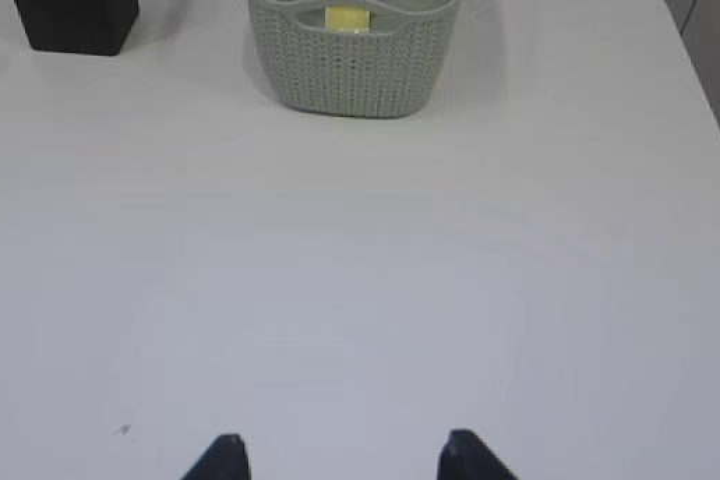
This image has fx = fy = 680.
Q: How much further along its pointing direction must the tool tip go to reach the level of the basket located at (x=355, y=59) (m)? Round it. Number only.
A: 0.41
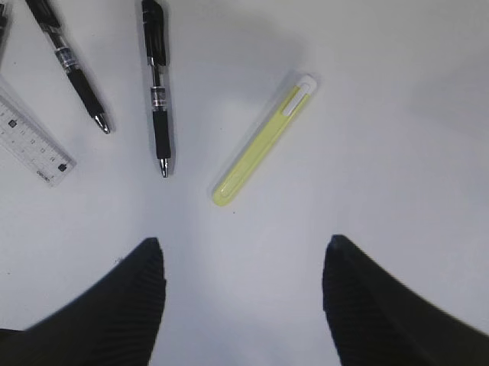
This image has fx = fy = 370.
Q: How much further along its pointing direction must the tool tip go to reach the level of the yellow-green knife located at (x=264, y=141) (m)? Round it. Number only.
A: 0.19
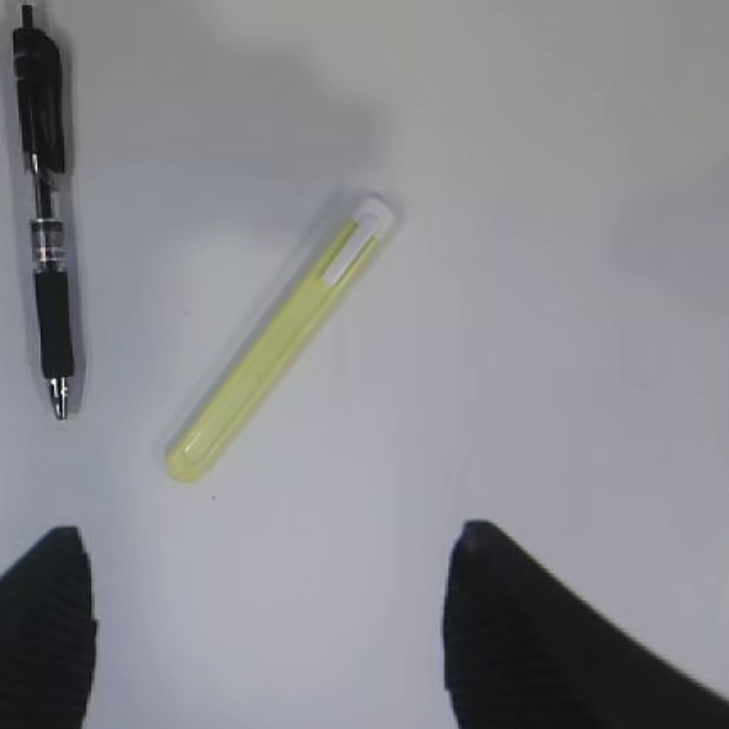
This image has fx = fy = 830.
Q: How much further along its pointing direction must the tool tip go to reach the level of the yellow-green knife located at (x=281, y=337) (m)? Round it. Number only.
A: 0.19
